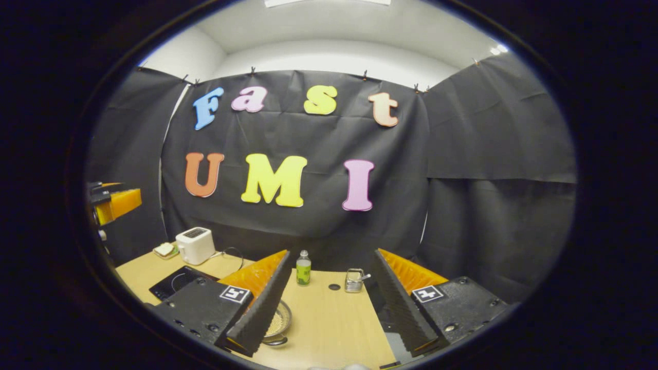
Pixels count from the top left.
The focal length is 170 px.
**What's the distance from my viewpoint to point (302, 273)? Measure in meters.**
0.585

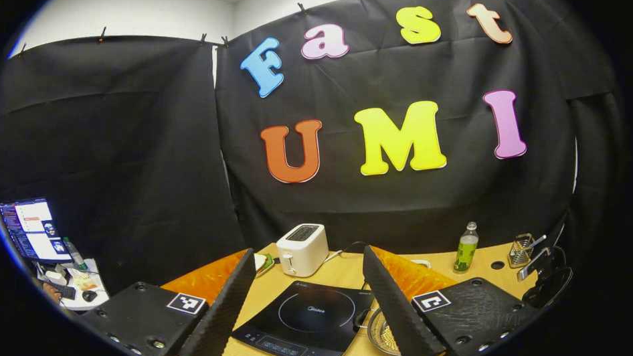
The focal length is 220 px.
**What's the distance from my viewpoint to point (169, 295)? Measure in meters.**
0.069

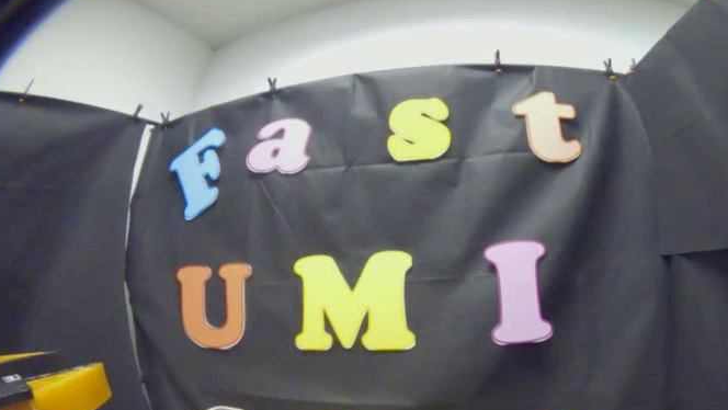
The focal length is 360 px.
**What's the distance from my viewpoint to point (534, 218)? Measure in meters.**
0.870

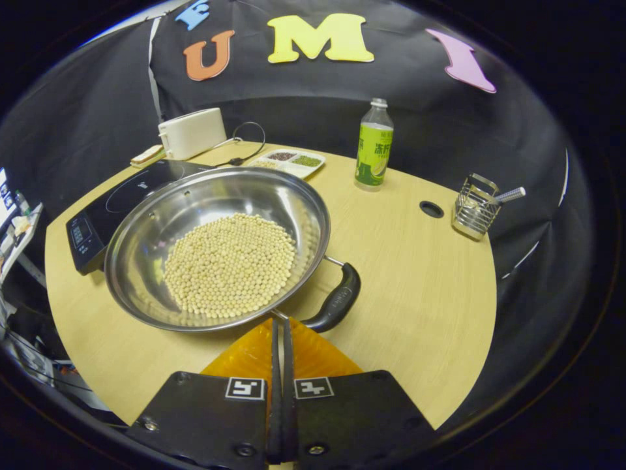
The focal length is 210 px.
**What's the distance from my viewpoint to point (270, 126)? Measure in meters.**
0.638

